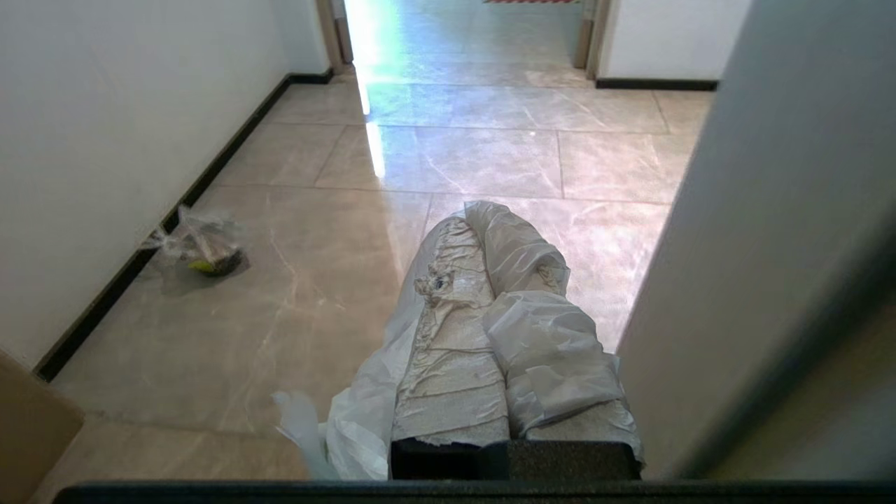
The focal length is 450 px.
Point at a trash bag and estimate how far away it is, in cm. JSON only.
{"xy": [200, 243], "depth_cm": 116.9}
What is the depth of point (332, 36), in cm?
204.1
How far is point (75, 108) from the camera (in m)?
1.06
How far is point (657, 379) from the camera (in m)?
0.41
